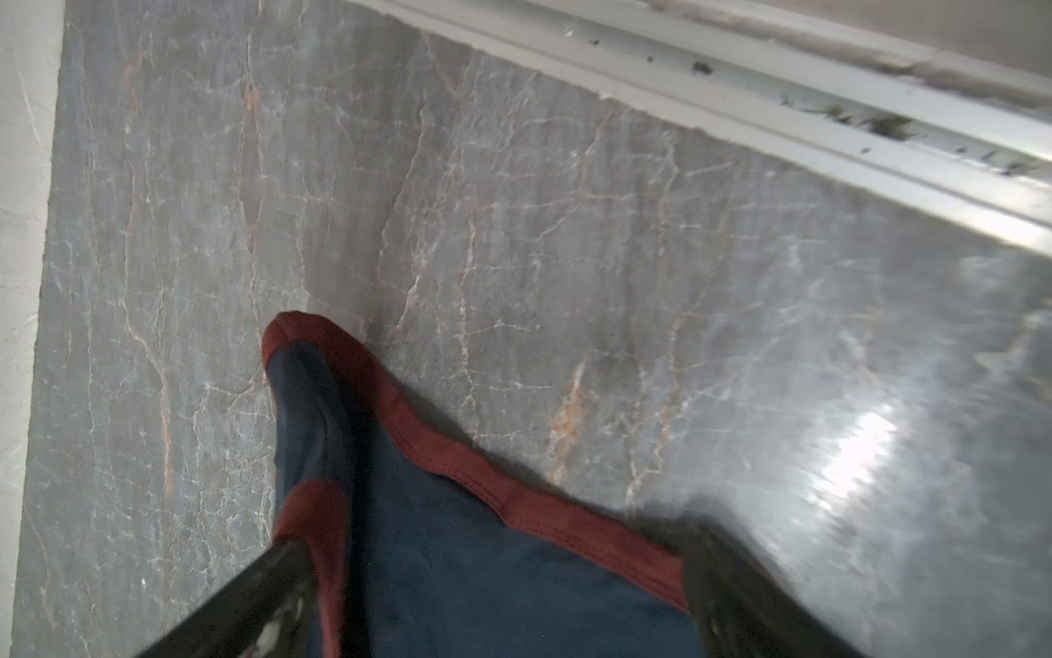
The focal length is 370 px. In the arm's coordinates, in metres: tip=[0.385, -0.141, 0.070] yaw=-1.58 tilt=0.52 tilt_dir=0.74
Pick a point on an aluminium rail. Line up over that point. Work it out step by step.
Aluminium rail: pixel (798, 114)
Spot straight below the gripper: (553, 447)
Gap right in the picture ≈ 0.075 m
Gap up in the picture ≈ 0.110 m
Picture right, in the arm's axes = (cos(yaw), sin(yaw)) = (cos(-1.58), sin(-1.58)) = (-0.009, -1.000)
Picture up, in the arm's axes = (-sin(yaw), cos(yaw)) = (1.000, -0.009)
Move = gap right × picture right + gap up × picture up = 0.075 × (-0.009, -1.000) + 0.110 × (1.000, -0.009) = (0.109, -0.076) m
Target = tip + move = (0.385, -0.141) + (0.109, -0.076) = (0.494, -0.217) m
Distance to move = √(0.109² + (-0.076)²) = 0.133 m
Lined up before the move (within 0.02 m)? 0.133 ≥ 0.02, so no
